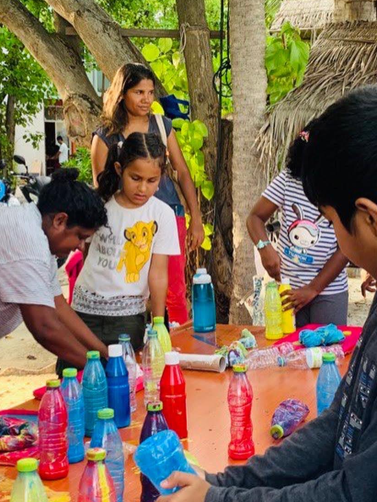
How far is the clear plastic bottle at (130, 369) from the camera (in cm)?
309.8
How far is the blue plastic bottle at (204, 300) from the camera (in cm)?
408.6
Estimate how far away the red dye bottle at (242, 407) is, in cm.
249.6
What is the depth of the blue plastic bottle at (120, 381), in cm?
277.0
